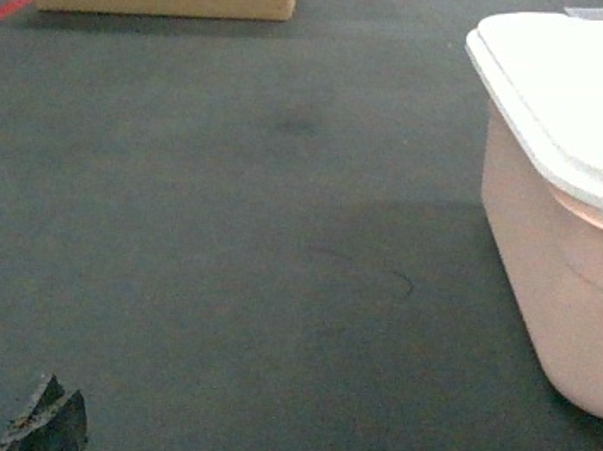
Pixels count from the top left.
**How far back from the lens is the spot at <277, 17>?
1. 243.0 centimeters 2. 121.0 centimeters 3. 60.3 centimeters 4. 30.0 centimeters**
2.

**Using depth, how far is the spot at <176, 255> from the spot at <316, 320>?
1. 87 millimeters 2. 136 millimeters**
2.

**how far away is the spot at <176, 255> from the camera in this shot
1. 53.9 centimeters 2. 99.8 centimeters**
1.

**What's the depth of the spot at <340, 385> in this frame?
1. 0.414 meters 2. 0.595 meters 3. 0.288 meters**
1.

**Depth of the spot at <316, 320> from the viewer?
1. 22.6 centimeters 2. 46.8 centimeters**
2.

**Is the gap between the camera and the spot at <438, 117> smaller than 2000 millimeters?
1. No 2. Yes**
2.

